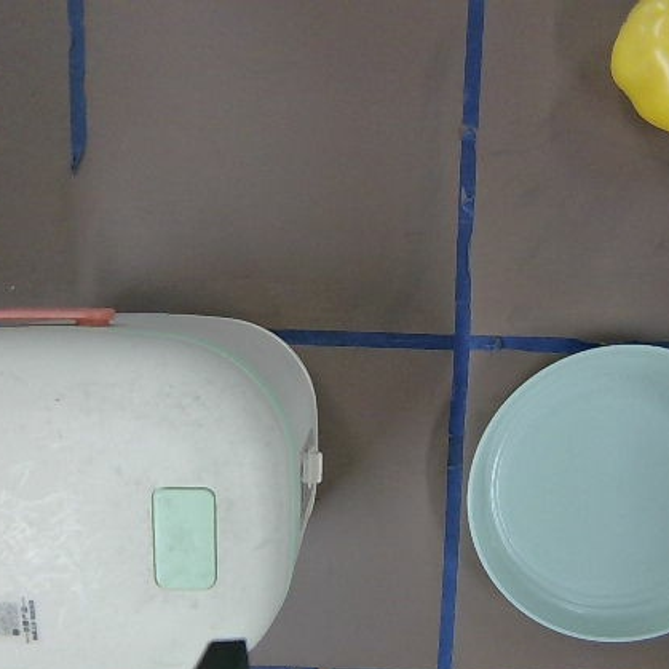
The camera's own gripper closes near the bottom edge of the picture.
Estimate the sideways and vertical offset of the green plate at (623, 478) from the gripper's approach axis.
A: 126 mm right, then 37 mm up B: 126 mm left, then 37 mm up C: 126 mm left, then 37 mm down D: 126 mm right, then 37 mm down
D
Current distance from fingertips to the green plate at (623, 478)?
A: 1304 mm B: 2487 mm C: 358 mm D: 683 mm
C
